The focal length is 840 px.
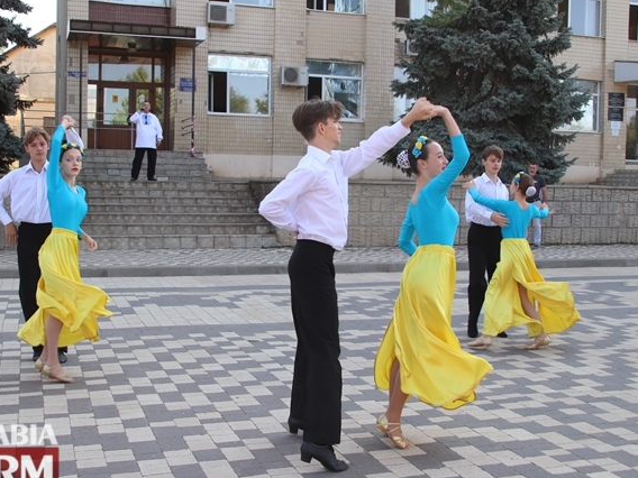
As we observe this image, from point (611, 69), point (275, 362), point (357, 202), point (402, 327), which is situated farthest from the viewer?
point (611, 69)

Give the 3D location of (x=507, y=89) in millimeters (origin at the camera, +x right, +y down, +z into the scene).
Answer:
(4830, -3854, 21697)

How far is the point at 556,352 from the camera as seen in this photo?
8.17 m

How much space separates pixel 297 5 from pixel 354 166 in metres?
22.5

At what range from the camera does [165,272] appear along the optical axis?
45.1 ft

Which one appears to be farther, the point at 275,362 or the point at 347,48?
the point at 347,48

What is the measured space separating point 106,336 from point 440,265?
4.30 m

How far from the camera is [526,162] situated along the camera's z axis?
2165 centimetres

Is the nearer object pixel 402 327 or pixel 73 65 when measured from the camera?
pixel 402 327

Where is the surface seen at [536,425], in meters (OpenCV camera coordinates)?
(1.45, 1.25, 5.66)

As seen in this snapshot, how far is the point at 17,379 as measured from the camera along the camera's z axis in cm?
660

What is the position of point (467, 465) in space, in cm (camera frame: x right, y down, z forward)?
(85, 130, 485)

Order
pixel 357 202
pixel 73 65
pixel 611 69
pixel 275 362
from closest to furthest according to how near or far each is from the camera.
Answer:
pixel 275 362 < pixel 357 202 < pixel 73 65 < pixel 611 69

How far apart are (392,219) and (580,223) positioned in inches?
186

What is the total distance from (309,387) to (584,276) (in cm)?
1097

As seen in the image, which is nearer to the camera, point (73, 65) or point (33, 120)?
point (73, 65)

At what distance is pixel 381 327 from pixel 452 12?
1442 centimetres

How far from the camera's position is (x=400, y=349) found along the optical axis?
513 cm

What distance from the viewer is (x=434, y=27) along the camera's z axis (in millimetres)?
22243

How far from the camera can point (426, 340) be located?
16.6 ft

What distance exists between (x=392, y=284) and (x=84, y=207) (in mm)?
7075

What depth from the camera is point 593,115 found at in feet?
100

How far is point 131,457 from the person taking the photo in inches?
190
